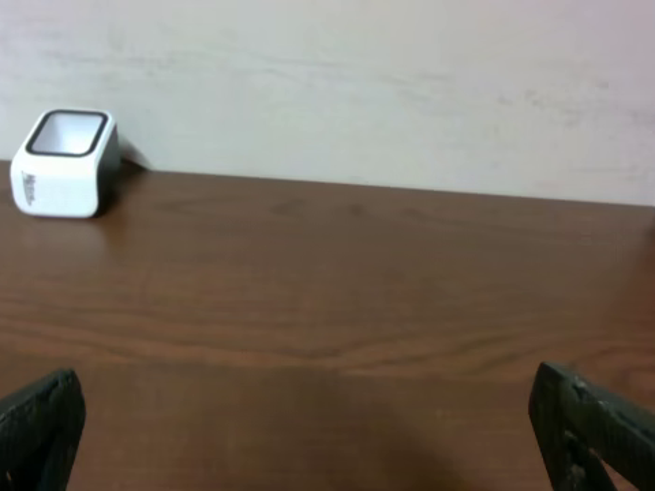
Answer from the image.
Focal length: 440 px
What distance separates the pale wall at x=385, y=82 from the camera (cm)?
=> 54.2
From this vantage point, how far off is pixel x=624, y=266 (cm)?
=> 49.6
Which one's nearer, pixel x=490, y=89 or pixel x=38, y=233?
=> pixel x=38, y=233
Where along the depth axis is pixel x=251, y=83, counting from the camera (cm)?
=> 53.4
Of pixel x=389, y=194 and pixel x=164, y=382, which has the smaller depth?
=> pixel x=164, y=382
